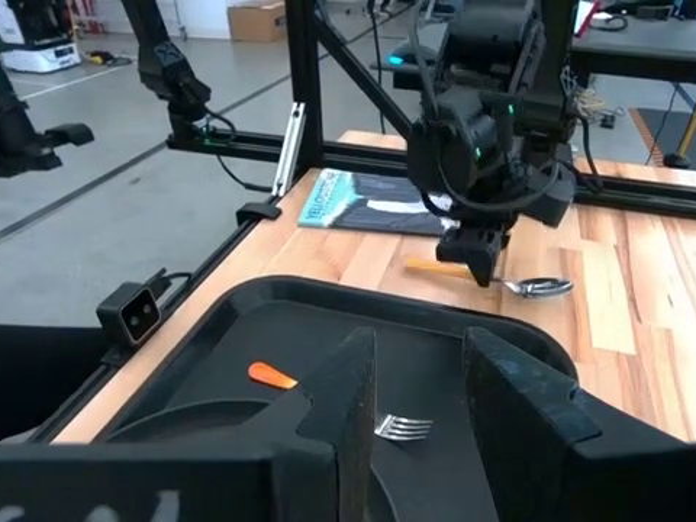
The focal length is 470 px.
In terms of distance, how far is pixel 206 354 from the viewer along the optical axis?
0.451 meters

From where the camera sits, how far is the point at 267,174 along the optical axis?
0.802 meters

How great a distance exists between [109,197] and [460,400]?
251.0cm

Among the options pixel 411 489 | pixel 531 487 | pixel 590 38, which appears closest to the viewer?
pixel 531 487

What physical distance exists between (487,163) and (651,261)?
0.327 m

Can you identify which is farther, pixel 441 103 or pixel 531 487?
pixel 441 103

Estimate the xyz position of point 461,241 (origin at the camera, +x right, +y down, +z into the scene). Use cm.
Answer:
(10.4, -1.8, 42.3)

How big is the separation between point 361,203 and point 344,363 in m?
0.606

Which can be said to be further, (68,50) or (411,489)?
(68,50)

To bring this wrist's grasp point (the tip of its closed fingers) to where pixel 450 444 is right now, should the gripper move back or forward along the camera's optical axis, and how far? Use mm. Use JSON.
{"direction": "forward", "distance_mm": 257}

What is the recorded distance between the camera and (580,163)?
77.7 cm

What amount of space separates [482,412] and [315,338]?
0.386m

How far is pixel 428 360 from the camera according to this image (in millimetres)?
439

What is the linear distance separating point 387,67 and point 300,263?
737 mm

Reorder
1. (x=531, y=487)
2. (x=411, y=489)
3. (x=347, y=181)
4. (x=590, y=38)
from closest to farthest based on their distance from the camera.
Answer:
(x=531, y=487) < (x=411, y=489) < (x=347, y=181) < (x=590, y=38)

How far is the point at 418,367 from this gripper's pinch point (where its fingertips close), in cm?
33.6

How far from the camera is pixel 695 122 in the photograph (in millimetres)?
1161

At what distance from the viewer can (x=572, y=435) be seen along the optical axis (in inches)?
2.28

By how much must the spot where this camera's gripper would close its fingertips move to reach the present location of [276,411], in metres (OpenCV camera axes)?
(-0.028, 0.001, -0.042)

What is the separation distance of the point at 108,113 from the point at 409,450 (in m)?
3.858

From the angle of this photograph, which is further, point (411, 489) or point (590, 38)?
point (590, 38)

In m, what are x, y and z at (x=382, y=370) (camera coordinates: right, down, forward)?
(0.032, 0.100, 0.429)

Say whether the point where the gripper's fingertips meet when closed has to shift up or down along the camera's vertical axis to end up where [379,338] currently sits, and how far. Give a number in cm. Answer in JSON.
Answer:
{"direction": "down", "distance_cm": 5.7}

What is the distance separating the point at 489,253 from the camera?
0.406 m

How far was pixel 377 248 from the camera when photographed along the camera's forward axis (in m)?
0.597

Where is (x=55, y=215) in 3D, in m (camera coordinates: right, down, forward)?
(-1.409, -0.222, 2.362)

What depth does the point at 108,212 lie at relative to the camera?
2.362 metres
